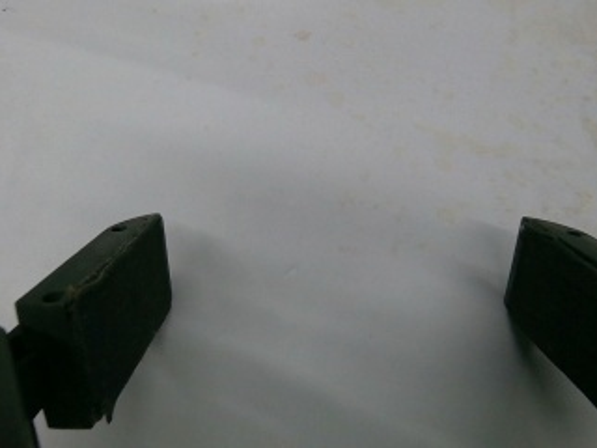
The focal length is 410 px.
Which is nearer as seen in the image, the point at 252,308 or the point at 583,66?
the point at 252,308

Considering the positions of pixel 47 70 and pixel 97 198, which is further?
pixel 47 70

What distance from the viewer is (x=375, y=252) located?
106mm

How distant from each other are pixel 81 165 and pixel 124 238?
5.8cm

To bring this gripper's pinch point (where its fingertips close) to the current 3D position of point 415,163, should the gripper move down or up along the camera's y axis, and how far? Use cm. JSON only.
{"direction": "up", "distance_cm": 2.4}

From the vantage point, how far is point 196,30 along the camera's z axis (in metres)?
0.14

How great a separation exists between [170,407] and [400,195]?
7.9cm

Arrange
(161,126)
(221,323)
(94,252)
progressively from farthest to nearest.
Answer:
1. (161,126)
2. (221,323)
3. (94,252)

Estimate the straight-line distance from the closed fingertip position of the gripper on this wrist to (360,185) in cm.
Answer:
1.9

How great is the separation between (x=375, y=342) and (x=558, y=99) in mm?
101

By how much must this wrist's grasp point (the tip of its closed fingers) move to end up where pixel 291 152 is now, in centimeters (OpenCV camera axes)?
(-1.2, -2.8, 0.8)

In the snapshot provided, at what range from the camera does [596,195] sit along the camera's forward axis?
0.372 feet

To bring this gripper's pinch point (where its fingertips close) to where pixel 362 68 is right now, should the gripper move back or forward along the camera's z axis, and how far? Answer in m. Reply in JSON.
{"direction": "forward", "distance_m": 0.023}

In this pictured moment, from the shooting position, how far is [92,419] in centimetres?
6.0

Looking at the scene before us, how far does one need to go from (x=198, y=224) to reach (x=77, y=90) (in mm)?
66

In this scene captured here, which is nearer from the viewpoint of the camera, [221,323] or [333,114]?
[221,323]

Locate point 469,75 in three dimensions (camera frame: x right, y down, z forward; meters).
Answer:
(0.057, -0.050, 0.134)

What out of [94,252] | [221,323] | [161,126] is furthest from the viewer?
[161,126]

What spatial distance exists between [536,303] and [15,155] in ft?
0.47

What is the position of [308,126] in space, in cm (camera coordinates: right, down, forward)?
(0.3, -3.0, 12.5)

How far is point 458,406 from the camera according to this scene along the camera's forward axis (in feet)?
0.29

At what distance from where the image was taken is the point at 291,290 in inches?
4.00

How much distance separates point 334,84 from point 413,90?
0.084 feet

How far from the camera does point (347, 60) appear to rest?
13.7 cm

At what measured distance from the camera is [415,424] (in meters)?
0.09

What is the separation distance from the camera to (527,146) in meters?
0.12

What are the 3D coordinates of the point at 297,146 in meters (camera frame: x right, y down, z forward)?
(0.000, -0.023, 0.121)
